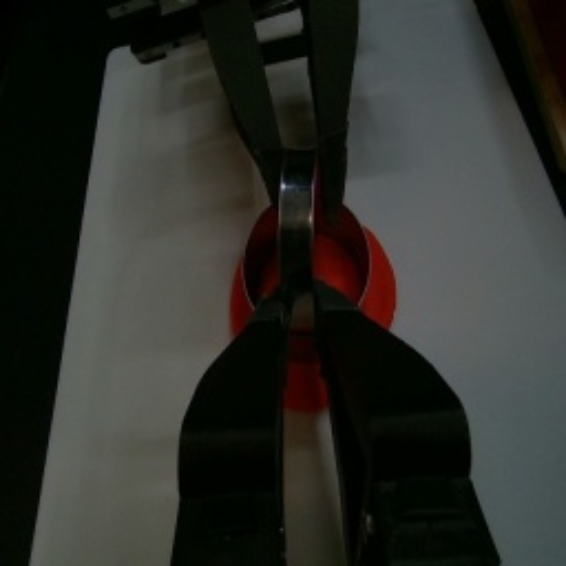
### Estimate depth: the surface at (536, 268). Measure in cm.
Approximately 16.1 cm.

### I want to know how far the surface at (162, 476) is from the camera. Measure in cm.
Approximately 15.1 cm.

### If I'm looking through this camera, how far away is the surface at (507, 259) in cm?
Approximately 16.4 cm.

### Need to know how much deeper the surface at (160, 158) is than the surface at (436, 299). Measure in cm.
Approximately 4.3 cm.

### Give me the depth of the surface at (536, 343). Measure in cm.
Approximately 15.1 cm.

